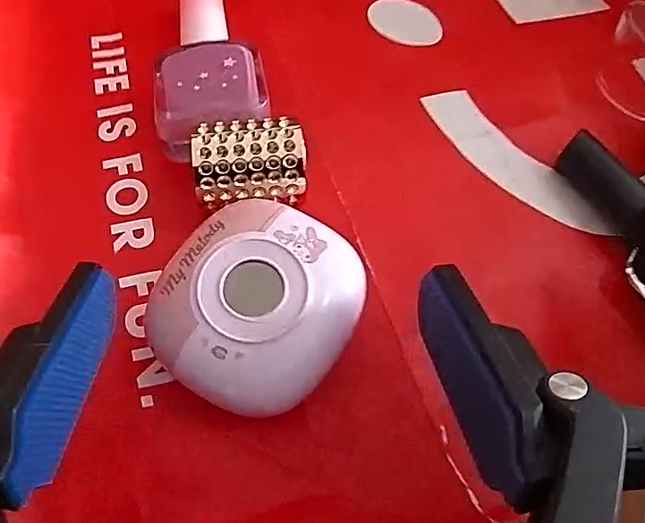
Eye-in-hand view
i need the depth for the surface at x=493, y=442
Round it.
0.08m, roughly.
how far is the surface at x=198, y=376 from the surface at x=420, y=55 in real life
Round it.
That's roughly 0.15m.
Tell me the distance between the camera and the surface at x=200, y=273. Round it.
Estimated at 0.12m.
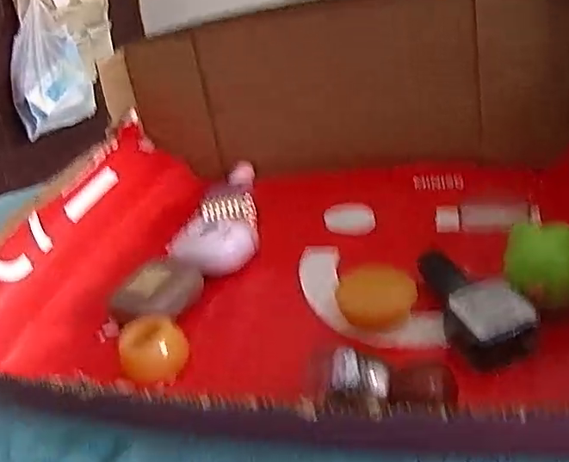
i need the depth for the surface at x=318, y=142
Round it.
0.41m, roughly.
how far is the surface at x=70, y=439 from the surface at x=314, y=81 in real life
Round it.
That's roughly 0.29m.
Tell me the distance between the camera and the surface at x=311, y=367. Round it.
Estimated at 0.23m.
